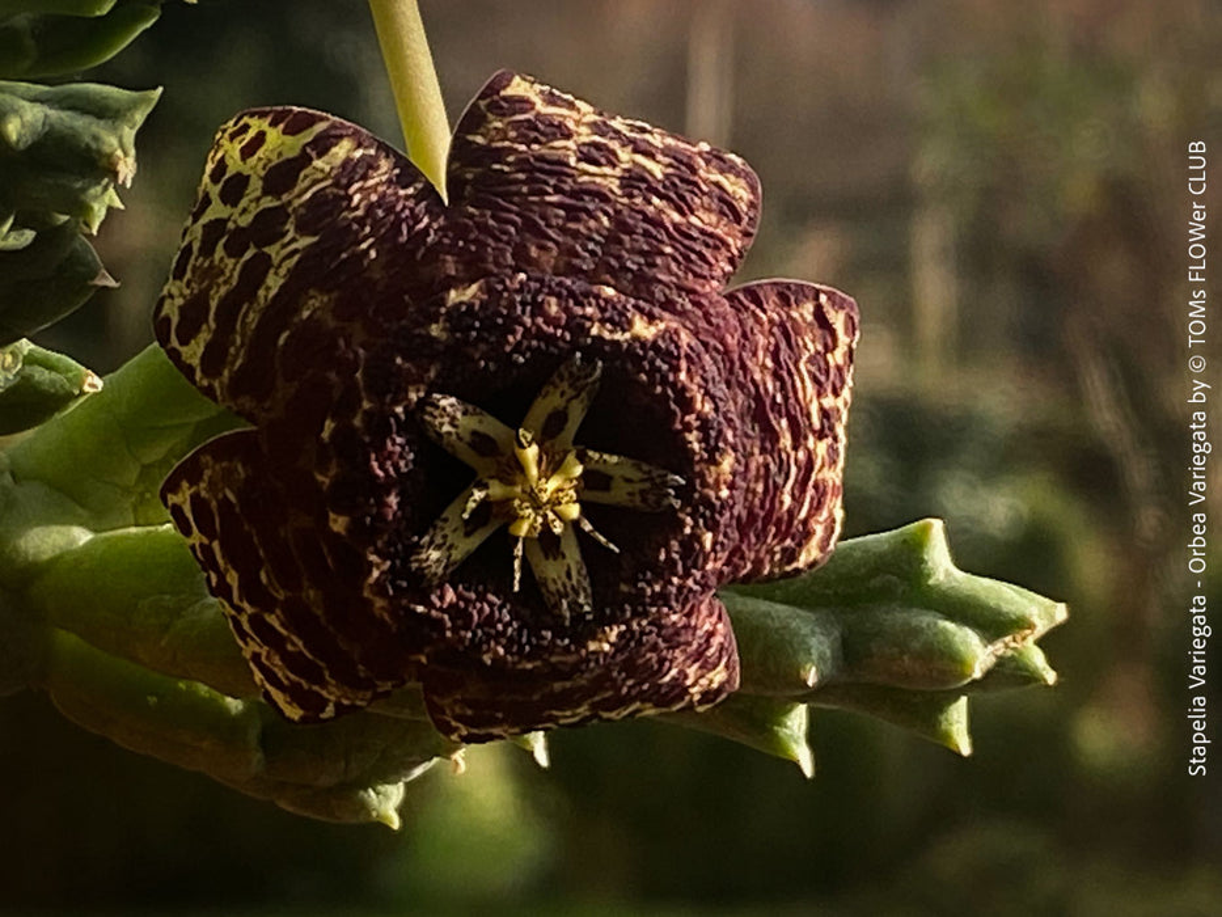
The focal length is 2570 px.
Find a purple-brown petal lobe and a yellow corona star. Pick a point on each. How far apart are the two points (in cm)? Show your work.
Purple-brown petal lobe: at (593, 195), depth ≈ 22.0 cm
Yellow corona star: at (536, 487), depth ≈ 21.5 cm
Offset in the image plane ≈ 2.5 cm
Depth offset = 22.0 − 21.5 = 0.5 cm
Distance = √(offset in the image plane² + depth offset²) = √(2.5² + 0.5²) = 2.5 cm
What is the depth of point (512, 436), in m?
0.214
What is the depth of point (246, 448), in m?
0.218
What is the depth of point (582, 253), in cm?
21.6
